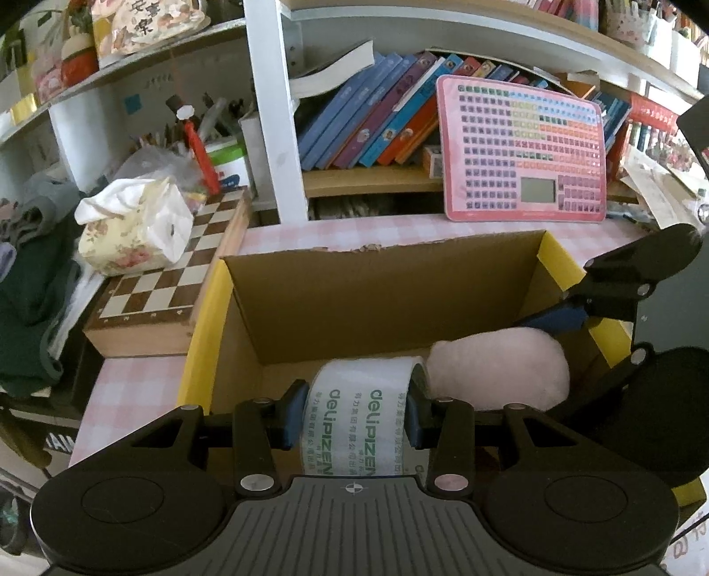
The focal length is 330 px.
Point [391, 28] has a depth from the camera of 0.466 metres.
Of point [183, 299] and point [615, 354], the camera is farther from point [183, 299].
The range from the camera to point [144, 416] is 0.245 metres.
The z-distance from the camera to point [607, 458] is 0.055 metres.
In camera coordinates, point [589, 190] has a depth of 0.432 metres.
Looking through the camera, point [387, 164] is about 0.496 metres away.
